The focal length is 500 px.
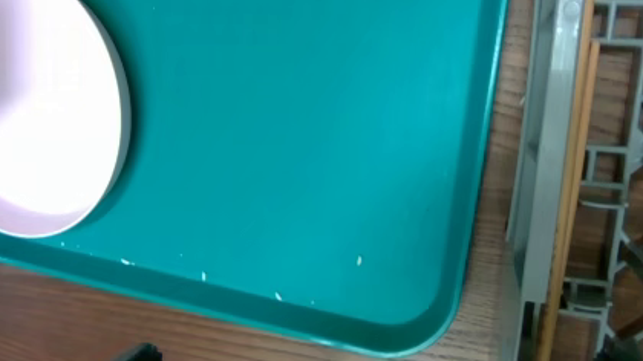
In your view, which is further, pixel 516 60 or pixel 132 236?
pixel 132 236

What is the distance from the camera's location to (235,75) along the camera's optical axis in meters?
0.318

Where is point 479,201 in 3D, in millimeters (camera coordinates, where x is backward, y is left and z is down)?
(-276, -91, 12)

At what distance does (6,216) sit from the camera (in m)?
0.388

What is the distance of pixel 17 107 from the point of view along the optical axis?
37.8 centimetres

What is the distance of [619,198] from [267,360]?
0.806 feet

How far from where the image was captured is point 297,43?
30.1cm

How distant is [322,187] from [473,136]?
9.7 cm

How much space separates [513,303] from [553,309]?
2.2cm

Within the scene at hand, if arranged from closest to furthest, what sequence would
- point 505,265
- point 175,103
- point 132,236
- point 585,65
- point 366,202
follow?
1. point 585,65
2. point 505,265
3. point 366,202
4. point 175,103
5. point 132,236

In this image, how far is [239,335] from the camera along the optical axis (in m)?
0.350

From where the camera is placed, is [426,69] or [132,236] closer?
[426,69]

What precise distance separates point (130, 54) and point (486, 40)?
22.8 centimetres

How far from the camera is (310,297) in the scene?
32.4 centimetres

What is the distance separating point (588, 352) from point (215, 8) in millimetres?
301

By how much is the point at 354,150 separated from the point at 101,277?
0.207 m

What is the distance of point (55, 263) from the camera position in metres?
0.383

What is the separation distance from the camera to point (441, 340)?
298 millimetres

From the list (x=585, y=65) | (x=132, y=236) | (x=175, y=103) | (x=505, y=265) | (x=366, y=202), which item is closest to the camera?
(x=585, y=65)

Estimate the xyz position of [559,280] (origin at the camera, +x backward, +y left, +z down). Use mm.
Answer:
(-184, -93, 39)

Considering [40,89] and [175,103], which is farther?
[40,89]

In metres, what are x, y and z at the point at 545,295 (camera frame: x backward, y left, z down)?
(-0.177, -0.084, 0.043)

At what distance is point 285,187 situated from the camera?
31.8 centimetres
